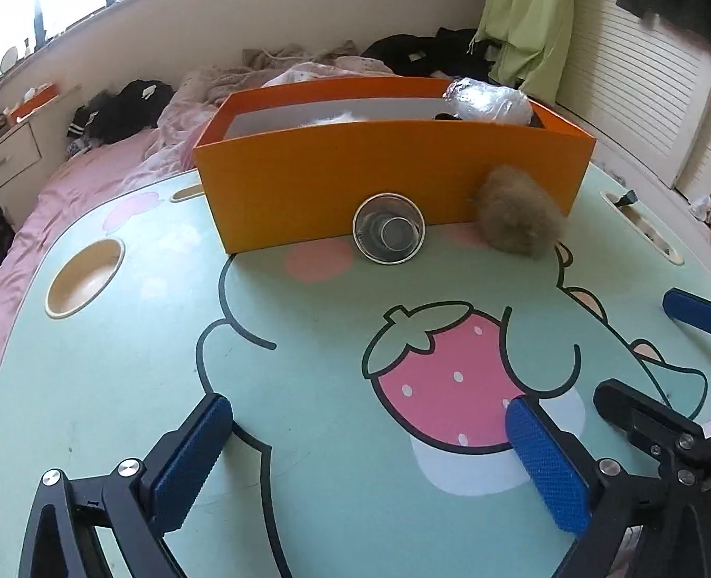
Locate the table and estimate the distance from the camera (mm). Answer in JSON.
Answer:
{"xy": [105, 400], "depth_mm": 116}

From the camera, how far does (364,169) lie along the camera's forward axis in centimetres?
15.9

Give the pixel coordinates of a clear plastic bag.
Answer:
(491, 104)

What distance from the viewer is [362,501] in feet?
0.301

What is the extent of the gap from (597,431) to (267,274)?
18.0 centimetres

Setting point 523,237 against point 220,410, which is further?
point 523,237

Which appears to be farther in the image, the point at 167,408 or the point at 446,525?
the point at 167,408

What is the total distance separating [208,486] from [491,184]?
20.1 centimetres

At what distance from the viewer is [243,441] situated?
0.348ft

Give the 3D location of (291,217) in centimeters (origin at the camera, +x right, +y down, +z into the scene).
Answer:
(-3.6, -3.9, 17.3)

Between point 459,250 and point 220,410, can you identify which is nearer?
point 220,410

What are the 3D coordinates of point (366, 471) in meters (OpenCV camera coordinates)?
(0.003, 0.063, 0.100)

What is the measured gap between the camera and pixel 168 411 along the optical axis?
0.113 metres

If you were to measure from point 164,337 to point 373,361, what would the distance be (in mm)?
106

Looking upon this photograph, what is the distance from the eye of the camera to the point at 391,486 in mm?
95

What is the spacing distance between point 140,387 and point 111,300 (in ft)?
0.254

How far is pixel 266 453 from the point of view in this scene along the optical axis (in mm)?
103

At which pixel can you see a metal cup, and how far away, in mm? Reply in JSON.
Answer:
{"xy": [389, 229], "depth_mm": 172}

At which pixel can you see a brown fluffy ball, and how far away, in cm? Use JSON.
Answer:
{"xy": [520, 213], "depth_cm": 15.7}

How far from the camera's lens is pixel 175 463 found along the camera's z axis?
0.067m

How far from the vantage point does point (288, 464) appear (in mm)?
101
